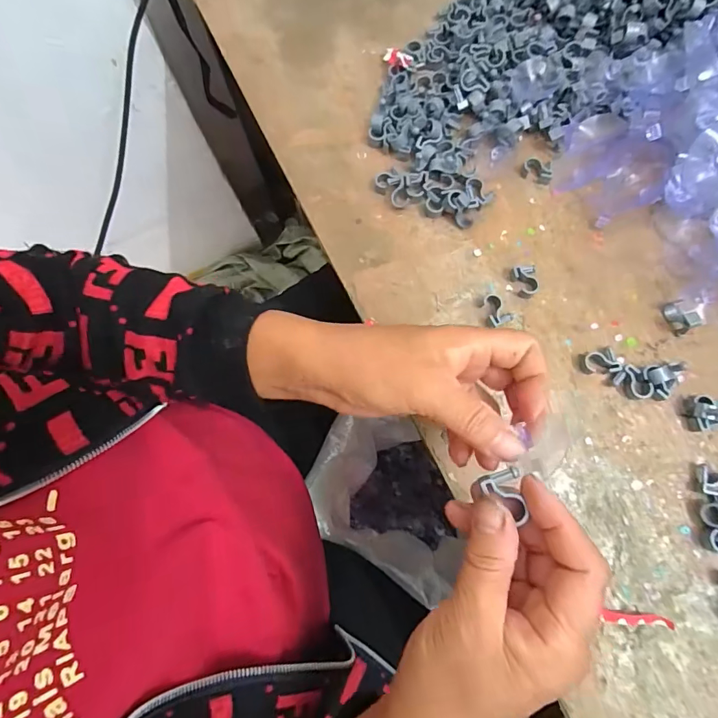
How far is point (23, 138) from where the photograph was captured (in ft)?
1.927

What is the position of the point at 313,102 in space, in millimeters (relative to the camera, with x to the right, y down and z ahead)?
(-40, -230, 385)

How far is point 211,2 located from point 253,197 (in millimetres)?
667

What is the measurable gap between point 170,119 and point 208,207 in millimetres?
206

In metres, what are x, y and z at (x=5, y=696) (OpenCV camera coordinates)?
(-0.133, 0.127, 0.161)

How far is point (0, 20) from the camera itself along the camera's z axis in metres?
0.481

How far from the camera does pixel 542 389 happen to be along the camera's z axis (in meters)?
0.228

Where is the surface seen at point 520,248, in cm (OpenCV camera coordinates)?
(13.0, -8.9, 34.6)

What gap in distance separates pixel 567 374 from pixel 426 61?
30.2 centimetres

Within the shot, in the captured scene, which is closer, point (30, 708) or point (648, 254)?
point (30, 708)

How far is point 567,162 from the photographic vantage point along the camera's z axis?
35.3 cm

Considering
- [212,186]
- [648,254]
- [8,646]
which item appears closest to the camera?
[8,646]

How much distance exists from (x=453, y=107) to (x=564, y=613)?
370 millimetres

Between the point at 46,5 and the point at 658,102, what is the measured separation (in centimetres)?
63.2

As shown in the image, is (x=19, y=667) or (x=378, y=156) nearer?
(x=19, y=667)

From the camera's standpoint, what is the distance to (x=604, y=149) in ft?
1.143

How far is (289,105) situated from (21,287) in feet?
0.889

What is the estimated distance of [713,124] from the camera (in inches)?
11.89

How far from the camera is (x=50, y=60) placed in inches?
20.86

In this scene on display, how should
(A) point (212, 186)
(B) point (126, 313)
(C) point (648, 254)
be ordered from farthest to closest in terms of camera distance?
(A) point (212, 186) → (C) point (648, 254) → (B) point (126, 313)

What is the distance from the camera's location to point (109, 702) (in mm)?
186

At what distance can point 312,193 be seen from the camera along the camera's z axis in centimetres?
36.1

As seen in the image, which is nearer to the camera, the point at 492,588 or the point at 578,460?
the point at 492,588
